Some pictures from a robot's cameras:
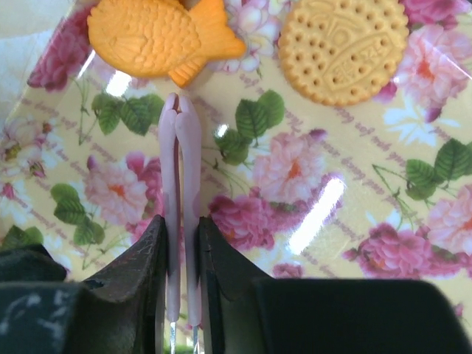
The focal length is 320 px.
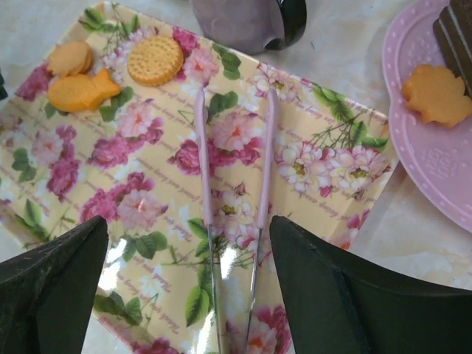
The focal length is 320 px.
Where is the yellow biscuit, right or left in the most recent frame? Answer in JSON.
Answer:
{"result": "left"}
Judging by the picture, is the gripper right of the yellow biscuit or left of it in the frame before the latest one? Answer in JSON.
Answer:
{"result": "left"}
